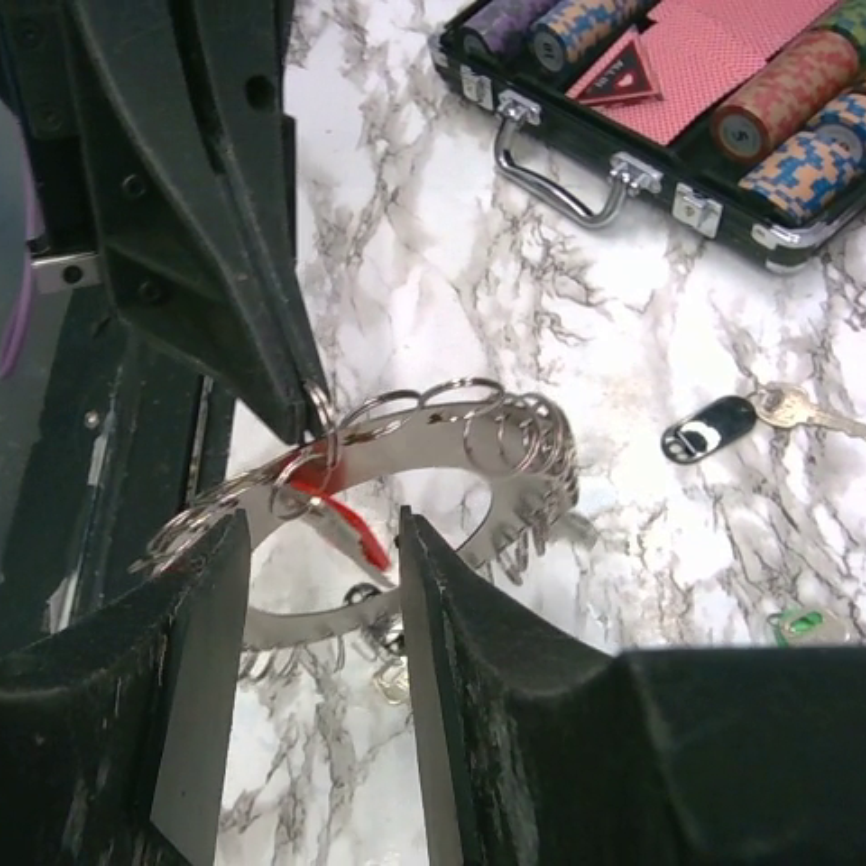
Starting from the middle of the photo, should the arm slide left or right to avoid the red tag near (626, 80)? left
If every pixel's x is replaced by image width minus x, does the red tag near (626, 80) then sit to the right or left of the silver key near (783, 406)? right
